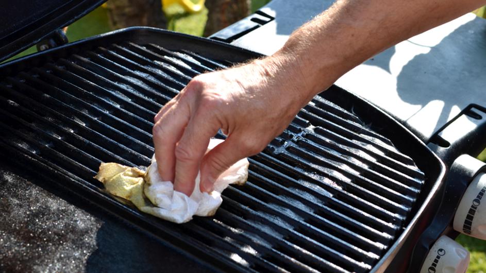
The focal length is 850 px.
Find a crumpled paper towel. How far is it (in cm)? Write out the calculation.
Pixel: (164, 190)
Endpoints: (95, 177), (243, 183)
Size in the image = sqrt((243 - 95)**2 + (183 - 177)**2) = 148 px
True size ~ 16.0 cm
Depth = focal length * true size / size in the image = 850 * 16.0 / 148 = 91.9 cm
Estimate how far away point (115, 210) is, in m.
0.903
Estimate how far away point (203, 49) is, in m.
1.182
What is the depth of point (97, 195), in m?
0.911
